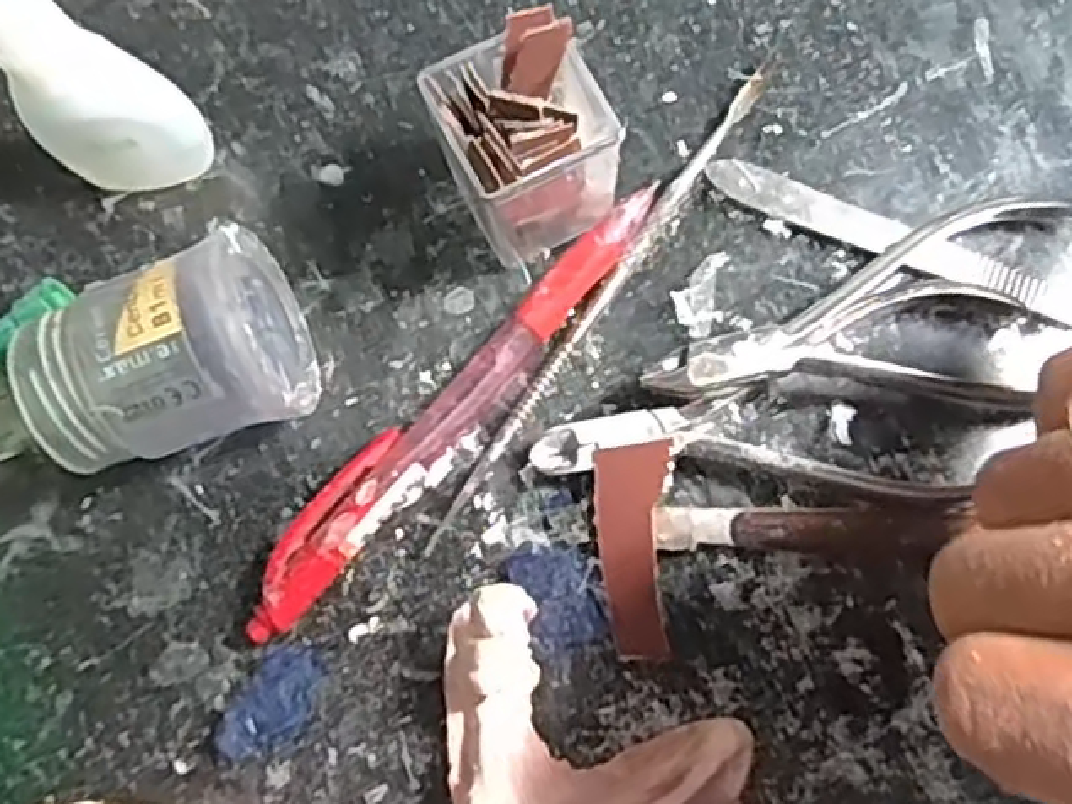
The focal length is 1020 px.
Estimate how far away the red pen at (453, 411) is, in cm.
24.4
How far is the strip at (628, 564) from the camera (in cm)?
23.5
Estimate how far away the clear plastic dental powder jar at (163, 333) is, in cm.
22.8
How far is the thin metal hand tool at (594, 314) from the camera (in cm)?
25.6
